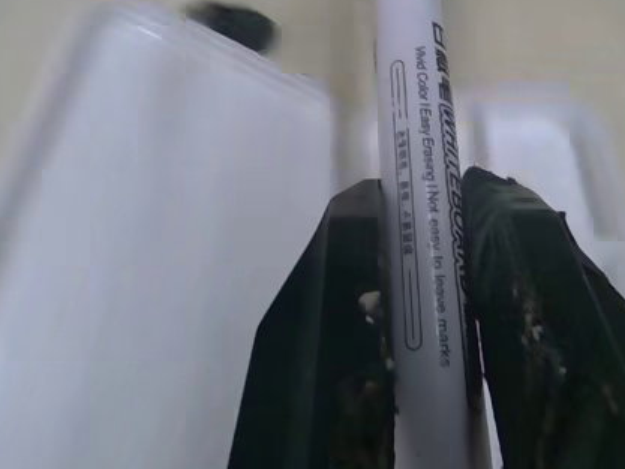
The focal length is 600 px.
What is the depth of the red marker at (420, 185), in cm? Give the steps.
True size ≈ 1.1 cm
Edge pixels: (382, 187), (458, 184)
Size in the image = √((458 - 382)² + (187 - 184)²) = 76 px
Depth = focal length · true size / size in the image = 600 · 1.1 / 76 = 8.7 cm
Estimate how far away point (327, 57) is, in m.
0.25
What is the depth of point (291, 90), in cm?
20.6
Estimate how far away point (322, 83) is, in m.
0.24
